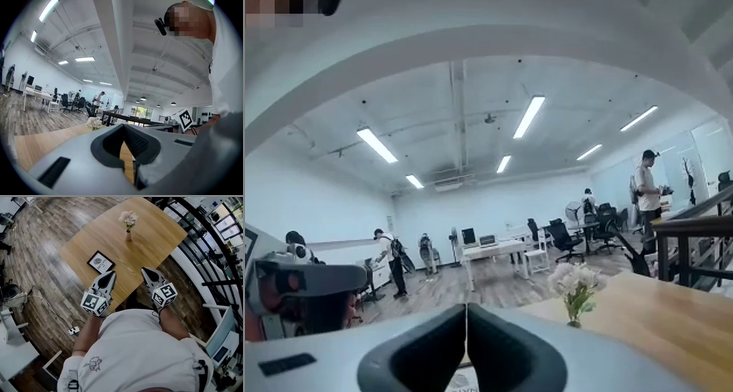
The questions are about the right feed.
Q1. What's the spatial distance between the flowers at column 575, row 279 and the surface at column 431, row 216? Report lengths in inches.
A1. 210.1

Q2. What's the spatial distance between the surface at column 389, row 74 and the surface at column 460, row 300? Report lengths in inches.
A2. 120.1

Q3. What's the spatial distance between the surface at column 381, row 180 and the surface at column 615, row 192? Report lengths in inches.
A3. 285.0

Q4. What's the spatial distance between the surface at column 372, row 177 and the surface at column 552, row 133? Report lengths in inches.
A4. 209.5

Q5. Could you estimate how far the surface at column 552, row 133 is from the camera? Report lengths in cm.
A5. 506.2

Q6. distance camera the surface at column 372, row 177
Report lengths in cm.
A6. 412.5

